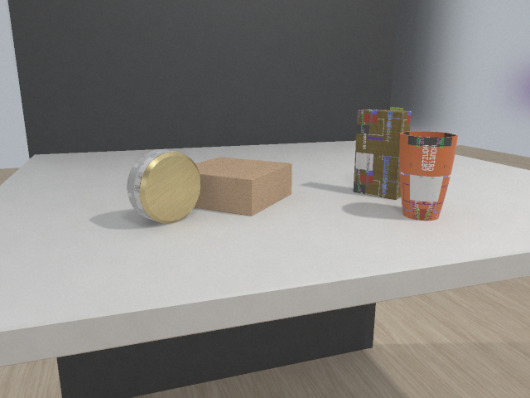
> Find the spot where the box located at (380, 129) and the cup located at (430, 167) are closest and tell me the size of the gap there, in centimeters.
4.3 cm.
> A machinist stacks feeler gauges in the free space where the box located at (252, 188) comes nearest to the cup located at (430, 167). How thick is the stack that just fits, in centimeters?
15.9 cm.
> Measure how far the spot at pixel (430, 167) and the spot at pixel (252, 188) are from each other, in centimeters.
21.0 cm.
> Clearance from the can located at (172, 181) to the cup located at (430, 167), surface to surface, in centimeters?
24.5 cm.
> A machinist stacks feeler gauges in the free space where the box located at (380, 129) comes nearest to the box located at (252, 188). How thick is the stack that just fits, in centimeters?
9.6 cm.
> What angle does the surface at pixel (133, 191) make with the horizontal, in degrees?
88°.
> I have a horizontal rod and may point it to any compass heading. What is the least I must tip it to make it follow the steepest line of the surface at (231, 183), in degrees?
90°.
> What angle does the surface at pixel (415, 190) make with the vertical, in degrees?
8°.
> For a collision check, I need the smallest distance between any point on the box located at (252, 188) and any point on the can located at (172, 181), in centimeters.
1.6 cm.
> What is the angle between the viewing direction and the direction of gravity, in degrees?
75°.
